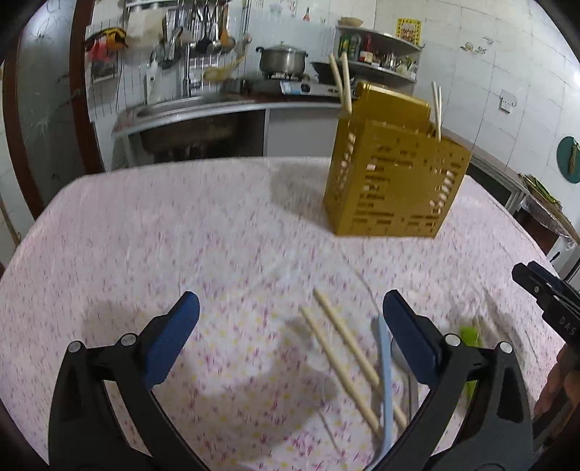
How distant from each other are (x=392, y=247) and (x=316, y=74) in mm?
1557

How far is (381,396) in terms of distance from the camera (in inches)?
4.55

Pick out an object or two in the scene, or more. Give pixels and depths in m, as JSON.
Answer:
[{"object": "light blue plastic handle", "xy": [385, 377], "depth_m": 0.123}]

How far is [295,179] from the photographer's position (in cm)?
32.3

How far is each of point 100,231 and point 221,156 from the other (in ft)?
3.620

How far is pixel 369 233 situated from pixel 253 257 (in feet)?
0.427

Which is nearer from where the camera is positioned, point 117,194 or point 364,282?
point 364,282

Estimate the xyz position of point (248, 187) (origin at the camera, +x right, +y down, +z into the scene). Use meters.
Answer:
(-0.055, -0.059, 0.296)

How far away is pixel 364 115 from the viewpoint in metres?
0.223

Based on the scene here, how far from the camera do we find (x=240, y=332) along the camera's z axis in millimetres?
150

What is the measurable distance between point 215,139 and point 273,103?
282 mm

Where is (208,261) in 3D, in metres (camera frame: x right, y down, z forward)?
(-0.075, 0.028, 0.195)

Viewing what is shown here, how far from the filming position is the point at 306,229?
243mm

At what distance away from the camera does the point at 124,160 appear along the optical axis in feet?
3.249

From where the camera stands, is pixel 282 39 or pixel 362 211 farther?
pixel 282 39

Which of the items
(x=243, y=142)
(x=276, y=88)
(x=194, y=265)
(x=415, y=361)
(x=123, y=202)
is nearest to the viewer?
(x=415, y=361)

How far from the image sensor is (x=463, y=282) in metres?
0.200

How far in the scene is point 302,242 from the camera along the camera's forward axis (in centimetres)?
22.8
